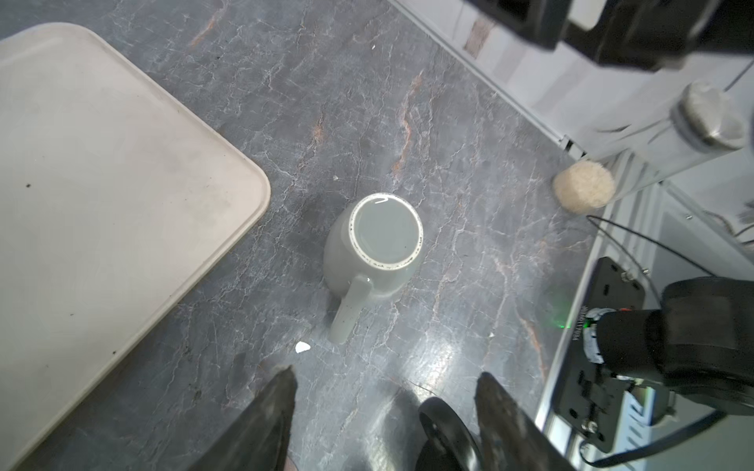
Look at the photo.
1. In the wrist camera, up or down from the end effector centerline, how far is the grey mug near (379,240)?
Measured in the wrist cam image, the grey mug near (379,240)'s vertical distance from the end effector's aim line is 5 millimeters up.
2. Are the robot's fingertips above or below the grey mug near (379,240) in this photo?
In the photo, the robot's fingertips are below the grey mug near (379,240).
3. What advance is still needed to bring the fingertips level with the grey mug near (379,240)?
Along where the gripper points, the separation between its tips and the grey mug near (379,240) is 92 millimeters.
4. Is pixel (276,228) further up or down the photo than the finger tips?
Pixel (276,228) is further up in the photo.
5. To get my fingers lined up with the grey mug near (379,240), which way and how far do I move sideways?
To line the gripper up with the grey mug near (379,240), it needs to move 2 millimeters left.
